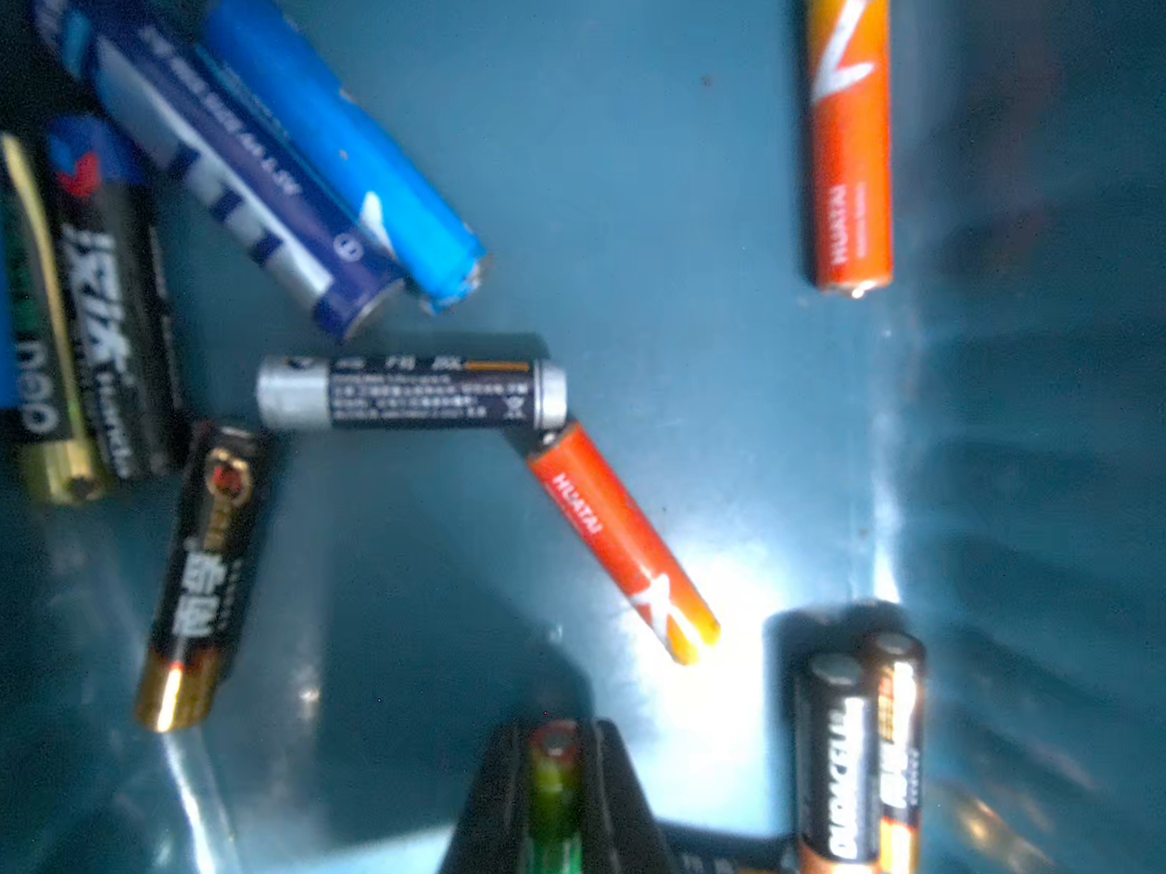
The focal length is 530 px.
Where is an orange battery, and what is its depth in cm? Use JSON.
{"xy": [569, 465], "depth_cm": 8.0}
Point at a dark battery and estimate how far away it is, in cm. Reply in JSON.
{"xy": [105, 208], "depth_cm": 6.9}
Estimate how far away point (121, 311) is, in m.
0.07
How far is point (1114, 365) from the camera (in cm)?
6.8
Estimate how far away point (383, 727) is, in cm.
8.9
